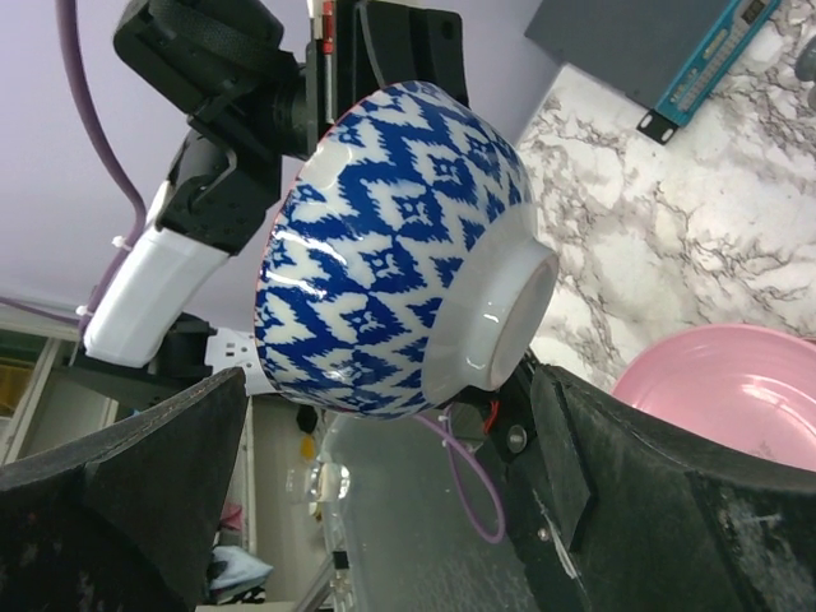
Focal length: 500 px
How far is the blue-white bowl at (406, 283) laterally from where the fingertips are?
0.004 metres right
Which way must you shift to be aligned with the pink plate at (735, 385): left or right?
right
